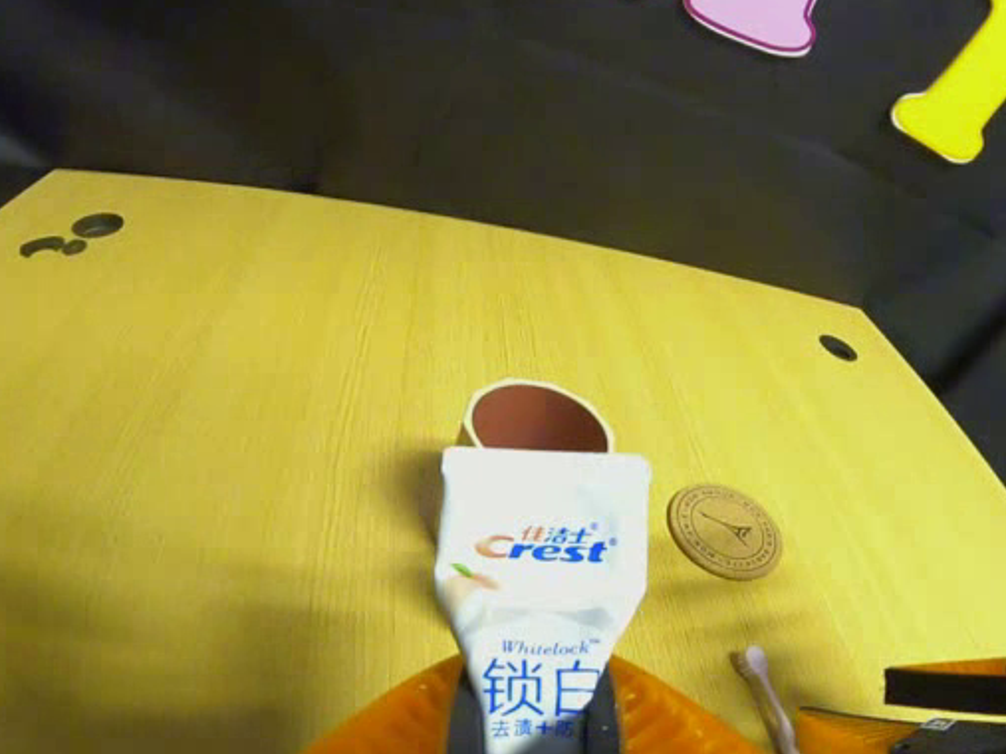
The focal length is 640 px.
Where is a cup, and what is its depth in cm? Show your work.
Pixel: (534, 415)
Edges: (467, 416), (600, 416)
Size in the image = 600 - 467 = 133 px
True size ~ 7.1 cm
Depth = focal length * true size / size in the image = 640 * 7.1 / 133 = 34.2 cm
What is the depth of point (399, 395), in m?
0.446
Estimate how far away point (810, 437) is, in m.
0.564
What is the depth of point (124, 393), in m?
0.360
